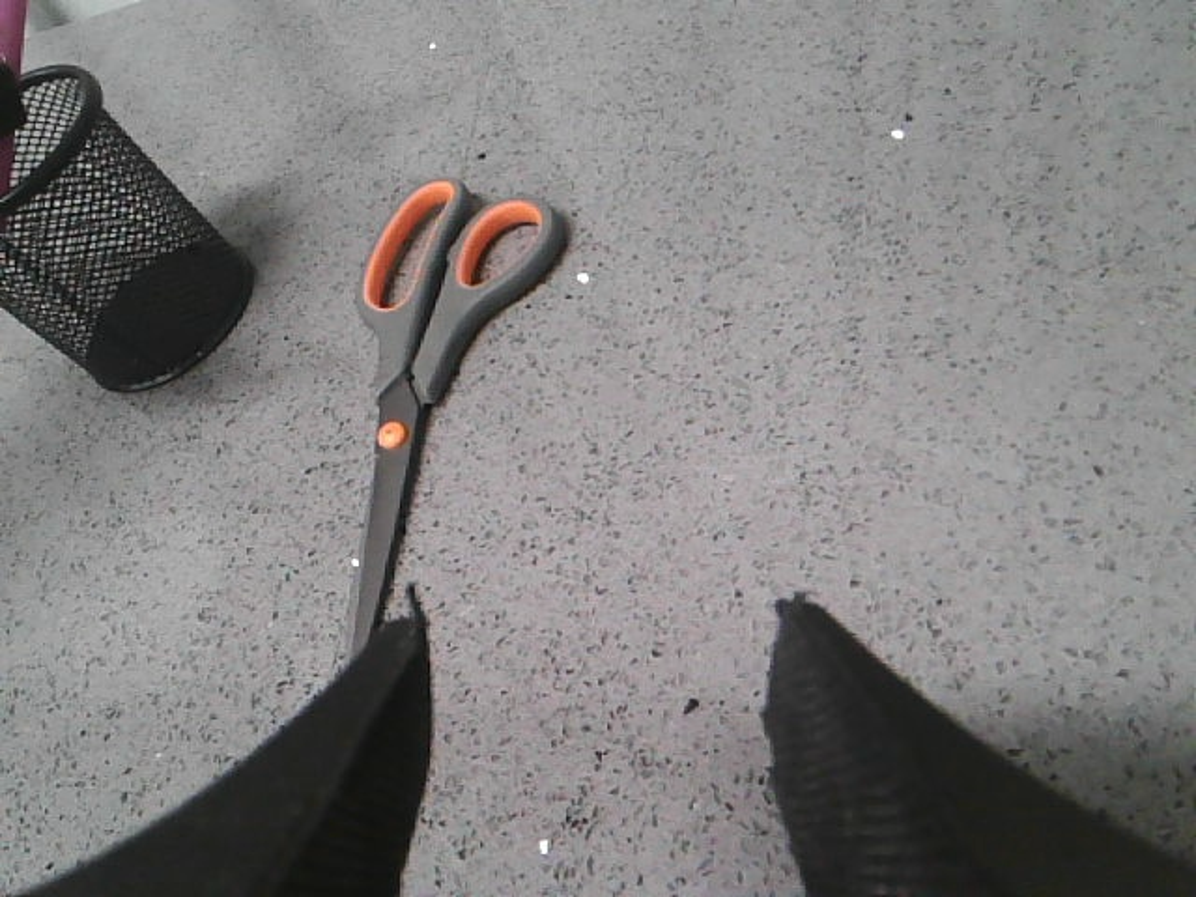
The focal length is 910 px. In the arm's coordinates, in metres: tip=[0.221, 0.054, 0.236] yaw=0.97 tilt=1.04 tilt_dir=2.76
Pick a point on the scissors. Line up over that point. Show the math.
Scissors: at (425, 326)
Where the gripper would land: (805, 864)
Gap right in the image: about -0.107 m
Gap up in the image: about 0.188 m
Image right, in the arm's axes = (cos(yaw), sin(yaw)) = (cos(0.97), sin(0.97)) = (0.565, 0.825)
Image up, in the arm's axes = (-sin(yaw), cos(yaw)) = (-0.825, 0.565)
Move = gap right * image right + gap up * image up = -0.107 * (0.565, 0.825) + 0.188 * (-0.825, 0.565) = (-0.216, 0.018) m
New position = tip + move = (0.221, 0.054) + (-0.216, 0.018) = (0.005, 0.072) m
Distance to move = sqrt((-0.216)^2 + 0.018^2) = 0.217 m
Lined up already (within 0.02 m)? 0.217 >= 0.02, so no
